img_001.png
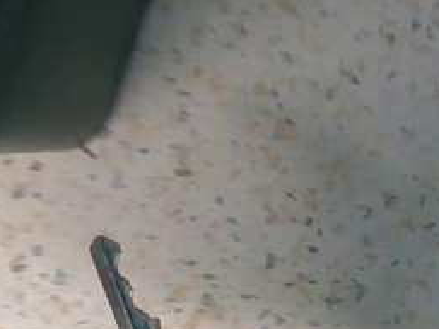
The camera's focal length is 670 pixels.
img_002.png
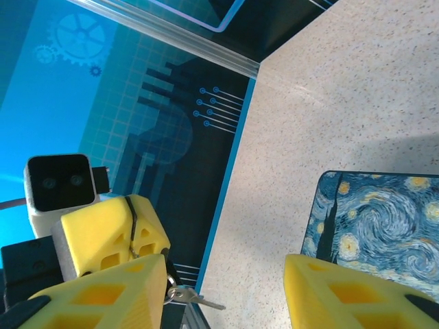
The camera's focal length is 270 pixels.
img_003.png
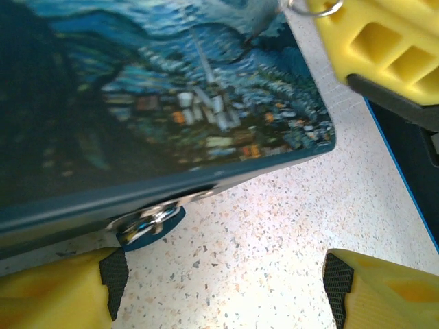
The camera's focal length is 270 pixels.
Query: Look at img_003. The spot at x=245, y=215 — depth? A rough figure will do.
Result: about 17 cm
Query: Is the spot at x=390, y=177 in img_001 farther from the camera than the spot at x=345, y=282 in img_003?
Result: yes
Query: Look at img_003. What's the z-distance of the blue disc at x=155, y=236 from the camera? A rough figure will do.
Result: about 12 cm
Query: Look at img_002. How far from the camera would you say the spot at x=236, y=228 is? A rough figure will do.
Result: about 63 cm
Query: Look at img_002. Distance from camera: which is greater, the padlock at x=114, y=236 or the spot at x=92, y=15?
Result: the spot at x=92, y=15
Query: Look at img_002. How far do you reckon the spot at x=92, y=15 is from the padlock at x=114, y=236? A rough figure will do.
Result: about 79 cm
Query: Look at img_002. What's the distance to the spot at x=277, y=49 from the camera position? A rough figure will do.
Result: about 70 cm
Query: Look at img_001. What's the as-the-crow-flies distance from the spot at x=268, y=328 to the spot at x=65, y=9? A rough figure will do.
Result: about 8 cm
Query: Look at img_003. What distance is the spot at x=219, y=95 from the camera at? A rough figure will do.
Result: about 7 cm
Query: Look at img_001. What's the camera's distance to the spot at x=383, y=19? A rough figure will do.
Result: about 14 cm
